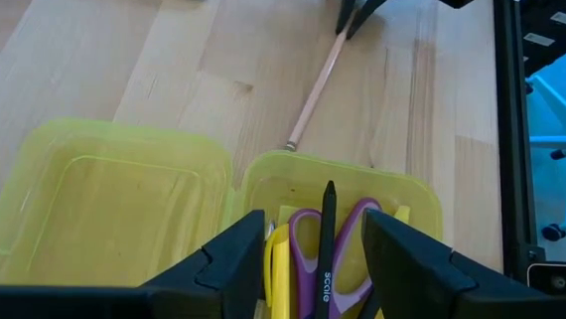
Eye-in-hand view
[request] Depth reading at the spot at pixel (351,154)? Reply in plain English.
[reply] Estimated at 0.270 m.
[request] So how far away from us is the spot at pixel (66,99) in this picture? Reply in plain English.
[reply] Close to 0.234 m.
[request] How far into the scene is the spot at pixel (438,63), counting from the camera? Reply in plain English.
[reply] Roughly 0.326 m from the viewpoint.
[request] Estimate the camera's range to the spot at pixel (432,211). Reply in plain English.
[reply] I'd say 0.245 m.
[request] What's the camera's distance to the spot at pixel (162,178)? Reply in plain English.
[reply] About 0.230 m from the camera.
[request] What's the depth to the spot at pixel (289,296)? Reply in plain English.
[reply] It's about 0.209 m away.
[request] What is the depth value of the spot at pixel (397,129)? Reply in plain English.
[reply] About 0.288 m from the camera.
